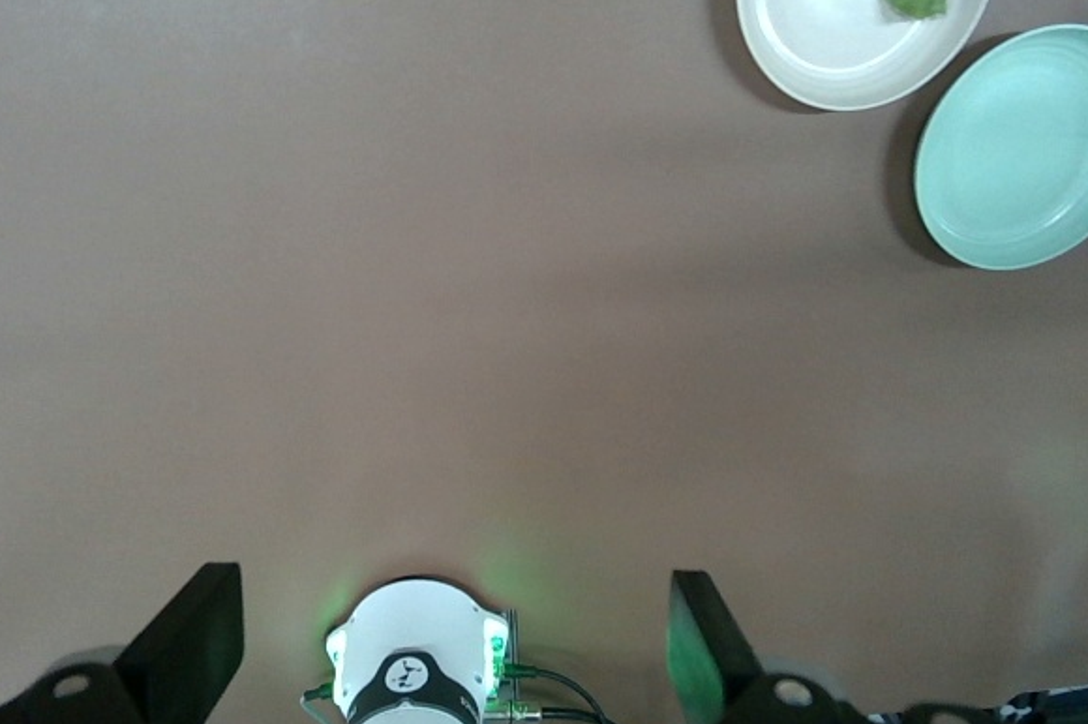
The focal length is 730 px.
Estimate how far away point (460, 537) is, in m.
0.71
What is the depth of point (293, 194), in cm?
58.5
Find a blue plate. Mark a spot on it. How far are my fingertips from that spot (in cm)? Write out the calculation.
Where the fingertips would meet: at (457, 605), depth ≈ 16.4 cm
Blue plate: at (1008, 152), depth ≈ 60.8 cm
Forward = object depth - fingertip depth = 60.8 - 16.4 = 44.4 cm
Right of the fingertips ≈ 43.7 cm
Down from the fingertips ≈ -21.2 cm
Distance = √(forward² + right² + down²) = √(44.4² + 43.7² + (-21.2)²) = 65.8 cm
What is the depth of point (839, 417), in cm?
69.5
